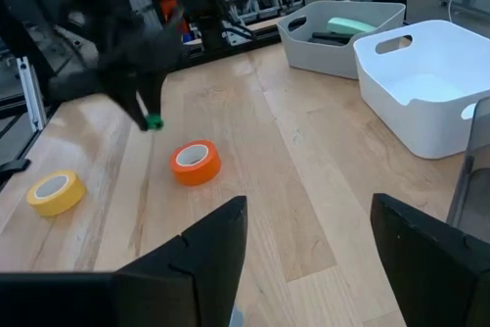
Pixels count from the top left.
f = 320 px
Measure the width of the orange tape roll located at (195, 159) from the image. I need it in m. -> 0.058 meters
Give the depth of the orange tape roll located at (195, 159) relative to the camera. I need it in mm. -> 408 millimeters
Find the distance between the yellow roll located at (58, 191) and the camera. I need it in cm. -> 39.1 centimeters
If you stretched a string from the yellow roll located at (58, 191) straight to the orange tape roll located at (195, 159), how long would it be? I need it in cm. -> 17.4 centimeters
